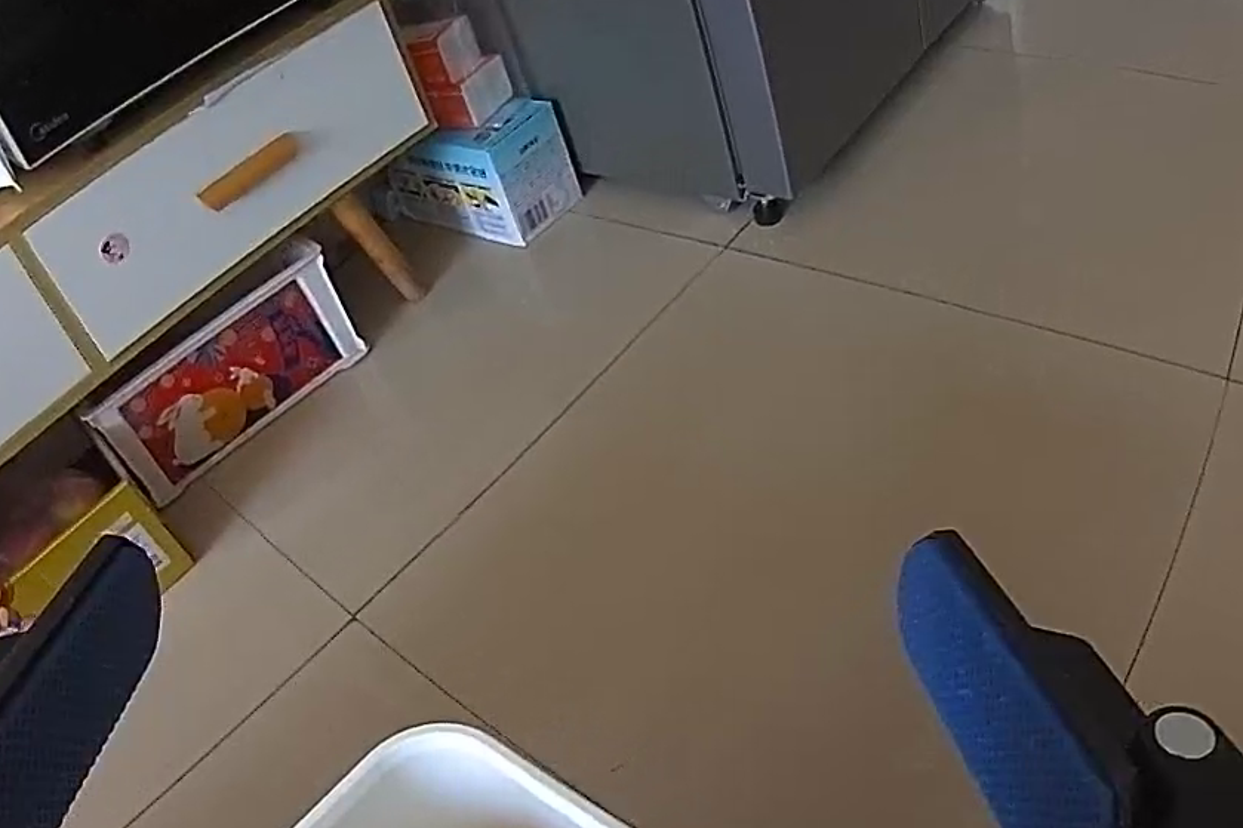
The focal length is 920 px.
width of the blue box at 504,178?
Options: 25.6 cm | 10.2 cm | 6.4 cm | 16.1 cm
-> 16.1 cm
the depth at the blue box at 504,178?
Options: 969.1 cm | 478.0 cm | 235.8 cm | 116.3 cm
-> 116.3 cm
